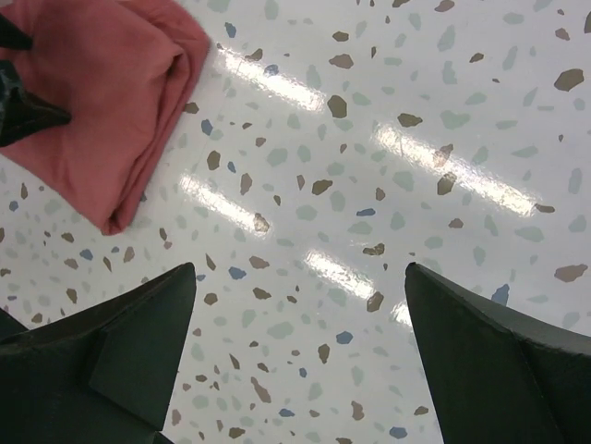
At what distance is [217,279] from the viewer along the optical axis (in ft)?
1.211

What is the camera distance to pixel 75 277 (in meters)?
0.422

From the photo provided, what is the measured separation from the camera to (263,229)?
34.8cm

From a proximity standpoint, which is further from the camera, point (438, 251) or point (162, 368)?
point (438, 251)

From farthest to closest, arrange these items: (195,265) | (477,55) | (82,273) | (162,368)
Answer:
1. (82,273)
2. (195,265)
3. (477,55)
4. (162,368)

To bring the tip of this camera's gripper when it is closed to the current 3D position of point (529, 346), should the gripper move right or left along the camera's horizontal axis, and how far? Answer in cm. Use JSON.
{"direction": "right", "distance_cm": 4.6}

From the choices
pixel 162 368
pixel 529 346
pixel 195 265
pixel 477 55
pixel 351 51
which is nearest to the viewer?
pixel 529 346

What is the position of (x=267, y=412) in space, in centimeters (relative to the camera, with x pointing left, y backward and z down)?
(3.6, -37.0, 18.9)

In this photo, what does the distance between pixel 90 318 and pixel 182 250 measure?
29.8 centimetres

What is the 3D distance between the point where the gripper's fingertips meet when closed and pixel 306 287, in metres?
0.198

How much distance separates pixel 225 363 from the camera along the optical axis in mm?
377

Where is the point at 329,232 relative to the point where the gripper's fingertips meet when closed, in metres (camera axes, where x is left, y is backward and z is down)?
(-0.025, -0.181, -0.013)

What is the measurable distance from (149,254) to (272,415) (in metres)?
0.212

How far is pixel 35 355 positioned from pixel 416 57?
1.030 feet

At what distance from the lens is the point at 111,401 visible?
3.32 inches

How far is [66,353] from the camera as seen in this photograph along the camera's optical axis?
6.9 centimetres

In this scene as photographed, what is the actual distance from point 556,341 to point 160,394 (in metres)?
0.108

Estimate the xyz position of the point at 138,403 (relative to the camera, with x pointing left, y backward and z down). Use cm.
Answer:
(4.5, -9.8, 4.8)

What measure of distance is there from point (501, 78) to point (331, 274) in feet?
0.693

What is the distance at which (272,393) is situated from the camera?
366 mm

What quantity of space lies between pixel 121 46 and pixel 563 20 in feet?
1.239

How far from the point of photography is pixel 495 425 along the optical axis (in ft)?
0.266

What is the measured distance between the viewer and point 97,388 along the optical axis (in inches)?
3.11

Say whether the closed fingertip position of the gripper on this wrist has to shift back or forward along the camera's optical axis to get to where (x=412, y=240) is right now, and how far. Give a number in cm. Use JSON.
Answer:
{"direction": "forward", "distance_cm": 16.2}

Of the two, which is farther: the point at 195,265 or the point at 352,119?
the point at 195,265

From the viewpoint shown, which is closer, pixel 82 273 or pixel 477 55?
pixel 477 55

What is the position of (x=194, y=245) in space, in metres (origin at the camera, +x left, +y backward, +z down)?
(0.111, -0.372, 0.018)
